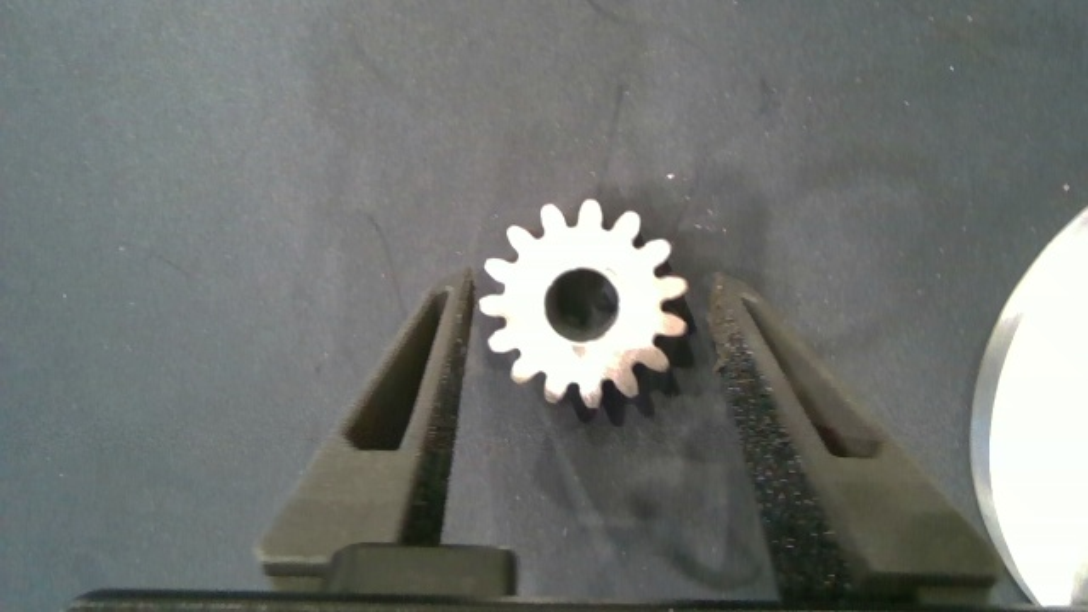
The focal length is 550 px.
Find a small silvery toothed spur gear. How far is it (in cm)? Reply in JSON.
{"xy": [587, 306], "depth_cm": 13.6}
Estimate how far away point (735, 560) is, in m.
0.140
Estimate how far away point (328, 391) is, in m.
0.148
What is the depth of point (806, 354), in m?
0.096
